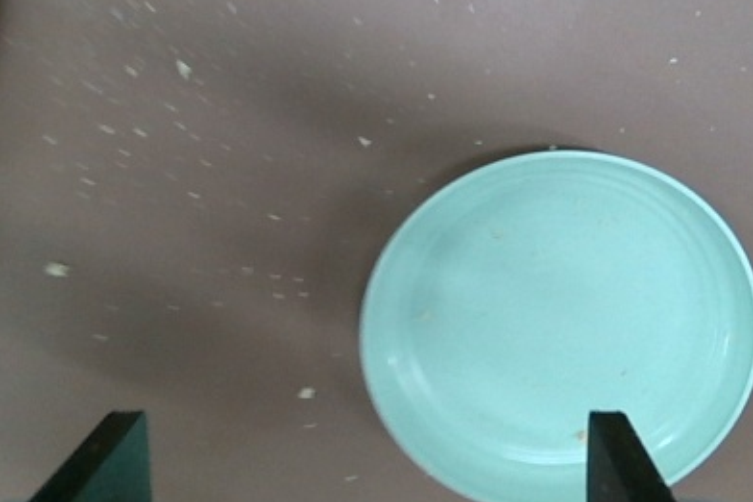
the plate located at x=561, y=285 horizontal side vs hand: right
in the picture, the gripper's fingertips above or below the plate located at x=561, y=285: below
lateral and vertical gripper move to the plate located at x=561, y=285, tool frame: 3.3 in to the right; 1.1 in down
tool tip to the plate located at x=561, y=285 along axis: 8.4 in
